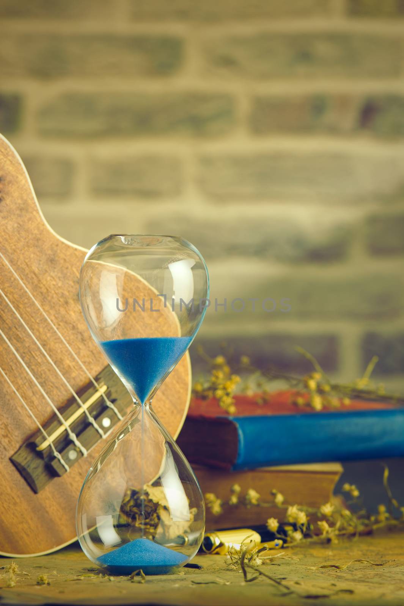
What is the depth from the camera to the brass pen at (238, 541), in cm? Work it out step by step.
Edge pixels: (201, 545), (285, 536)
Physical size parallel to the image plane ≈ 5.3 cm
Apparent size = √((285 − 201)² + (545 − 536)²) = 84 px
Focal length ≈ 1630 px
Depth = focal length × physical size / apparent size = 1630 × 5.3 / 84 = 102.8 cm
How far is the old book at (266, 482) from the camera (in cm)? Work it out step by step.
Edge pixels: (195, 475), (342, 472)
Physical size parallel to the image plane ≈ 9.8 cm
Apparent size = √((342 − 195)² + (475 − 472)²) = 147 px
Depth = focal length × physical size / apparent size = 1630 × 9.8 / 147 = 108.7 cm
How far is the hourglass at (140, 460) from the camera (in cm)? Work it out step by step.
Edge pixels: (149, 236), (144, 574)
Physical size parallel to the image plane ≈ 19.9 cm
Apparent size = √((149 − 144)² + (574 − 236)²) = 338 px
Depth = focal length × physical size / apparent size = 1630 × 19.9 / 338 = 96.0 cm
